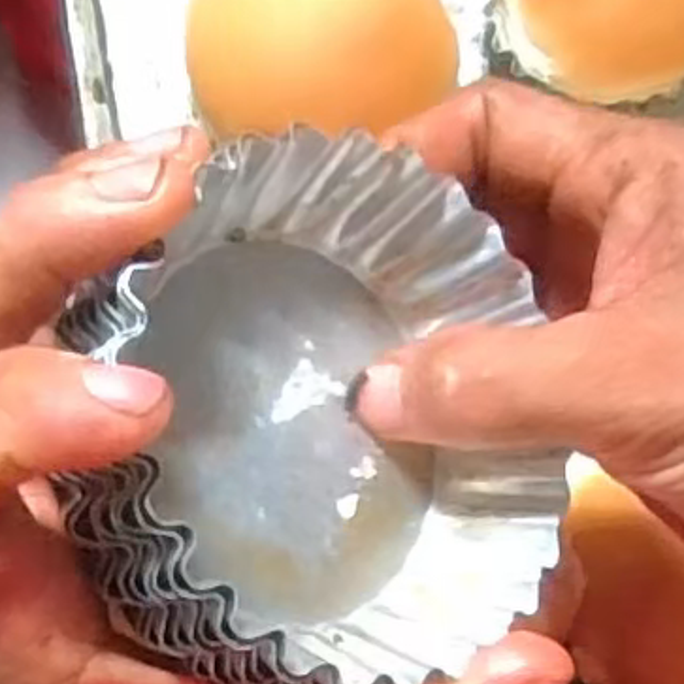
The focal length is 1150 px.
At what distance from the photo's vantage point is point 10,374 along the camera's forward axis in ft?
0.540

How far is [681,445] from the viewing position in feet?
0.692

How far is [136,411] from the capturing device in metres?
0.167

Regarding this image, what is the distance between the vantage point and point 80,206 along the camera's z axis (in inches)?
7.06

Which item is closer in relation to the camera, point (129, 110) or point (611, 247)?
point (611, 247)

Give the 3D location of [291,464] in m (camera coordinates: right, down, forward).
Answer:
(-0.010, 0.024, 0.224)

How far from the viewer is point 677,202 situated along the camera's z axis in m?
0.231

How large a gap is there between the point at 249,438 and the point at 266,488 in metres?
0.010

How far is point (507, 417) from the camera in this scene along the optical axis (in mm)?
214

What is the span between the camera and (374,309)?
248 millimetres

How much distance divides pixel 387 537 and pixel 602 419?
2.07 inches

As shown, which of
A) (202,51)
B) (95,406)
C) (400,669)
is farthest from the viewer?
(202,51)

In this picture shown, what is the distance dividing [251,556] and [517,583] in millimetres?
54

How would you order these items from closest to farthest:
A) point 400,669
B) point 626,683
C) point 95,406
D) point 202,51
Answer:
point 95,406
point 400,669
point 626,683
point 202,51

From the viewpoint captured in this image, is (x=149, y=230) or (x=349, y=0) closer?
(x=149, y=230)

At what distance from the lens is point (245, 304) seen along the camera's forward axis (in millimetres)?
226

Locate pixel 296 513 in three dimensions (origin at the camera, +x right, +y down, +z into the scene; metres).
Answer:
(-0.009, 0.033, 0.221)

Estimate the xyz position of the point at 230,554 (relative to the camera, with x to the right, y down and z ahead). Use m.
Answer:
(-0.021, 0.040, 0.211)

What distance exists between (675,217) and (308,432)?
0.083 m

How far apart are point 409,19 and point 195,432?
0.222m

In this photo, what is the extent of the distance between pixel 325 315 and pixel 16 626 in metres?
0.091

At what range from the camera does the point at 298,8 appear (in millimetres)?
394
